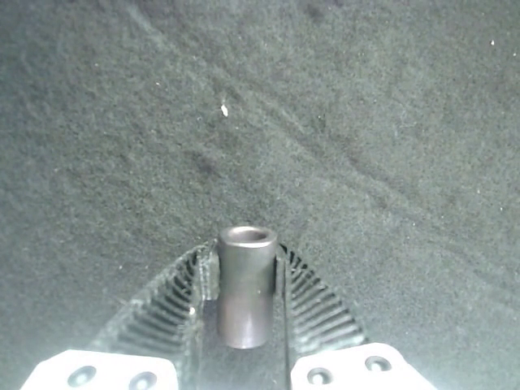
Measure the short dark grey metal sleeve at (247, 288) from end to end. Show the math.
Physical span: about 4.0 cm
Endpoints: (247, 226), (247, 348)
Span in pixels = 348 - 226 = 122 px
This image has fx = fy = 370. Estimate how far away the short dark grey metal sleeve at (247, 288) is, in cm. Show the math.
Depth = focal length * physical span / span in pixels = 370 * 4.0 / 122 = 12.1 cm
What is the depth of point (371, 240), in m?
0.146
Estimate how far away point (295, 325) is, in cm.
9.0
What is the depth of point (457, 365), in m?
0.152
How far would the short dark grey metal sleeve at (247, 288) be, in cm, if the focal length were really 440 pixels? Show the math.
Depth = focal length * physical span / span in pixels = 440 * 4.0 / 122 = 14.4 cm
